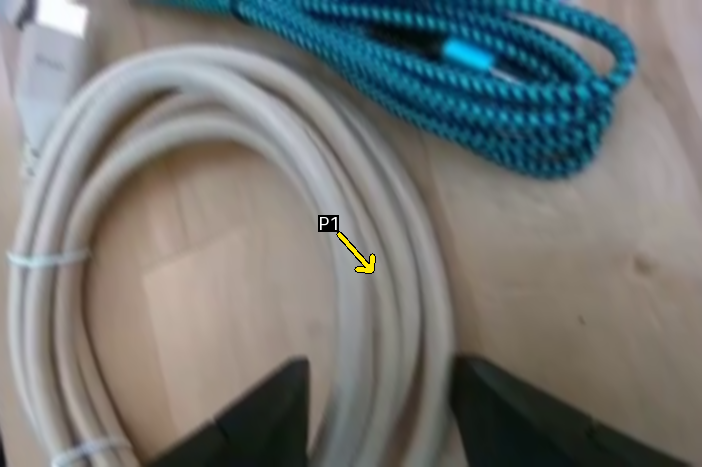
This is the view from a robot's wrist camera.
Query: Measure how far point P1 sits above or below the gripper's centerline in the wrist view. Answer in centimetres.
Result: 2.2 up
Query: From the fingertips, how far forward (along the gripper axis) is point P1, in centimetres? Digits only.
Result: 0.5
